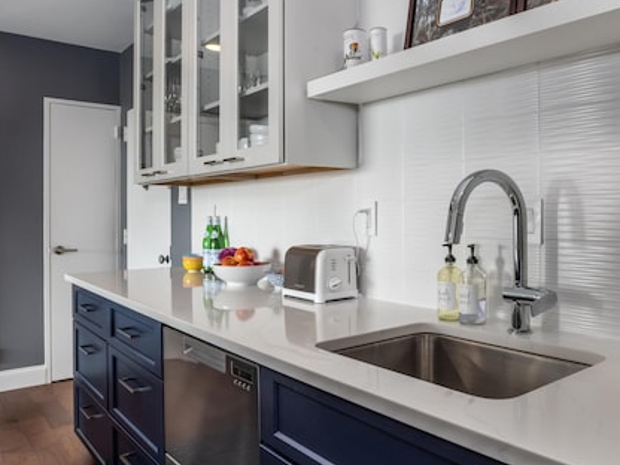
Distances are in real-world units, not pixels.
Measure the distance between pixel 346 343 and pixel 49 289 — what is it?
3242 mm

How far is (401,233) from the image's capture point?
1.79 m

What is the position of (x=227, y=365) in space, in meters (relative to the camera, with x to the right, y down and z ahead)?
(-0.20, 0.33, 1.42)

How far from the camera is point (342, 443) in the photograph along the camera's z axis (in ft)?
3.41

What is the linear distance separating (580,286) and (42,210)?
12.0 feet

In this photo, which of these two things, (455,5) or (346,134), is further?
(346,134)

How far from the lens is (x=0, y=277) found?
3.87 m

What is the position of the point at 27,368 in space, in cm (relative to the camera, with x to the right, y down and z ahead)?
(-187, 91, 398)

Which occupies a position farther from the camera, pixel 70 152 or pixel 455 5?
pixel 70 152

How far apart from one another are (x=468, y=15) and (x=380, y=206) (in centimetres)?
67

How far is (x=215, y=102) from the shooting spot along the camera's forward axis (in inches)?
89.3

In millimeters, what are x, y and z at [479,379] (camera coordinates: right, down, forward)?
(415, 358, 1342)

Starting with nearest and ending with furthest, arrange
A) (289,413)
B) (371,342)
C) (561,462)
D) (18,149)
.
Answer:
1. (561,462)
2. (289,413)
3. (371,342)
4. (18,149)

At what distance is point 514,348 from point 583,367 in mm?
171

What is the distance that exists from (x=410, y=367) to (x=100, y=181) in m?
3.33

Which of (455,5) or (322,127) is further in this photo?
(322,127)

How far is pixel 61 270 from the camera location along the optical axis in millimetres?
4073

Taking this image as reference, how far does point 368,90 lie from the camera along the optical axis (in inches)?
68.0

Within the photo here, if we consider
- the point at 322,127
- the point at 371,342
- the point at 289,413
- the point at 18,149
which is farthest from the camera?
the point at 18,149

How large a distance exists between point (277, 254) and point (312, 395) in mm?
1325

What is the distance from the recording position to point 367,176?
193cm

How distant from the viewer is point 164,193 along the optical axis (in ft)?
11.8

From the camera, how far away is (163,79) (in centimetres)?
273
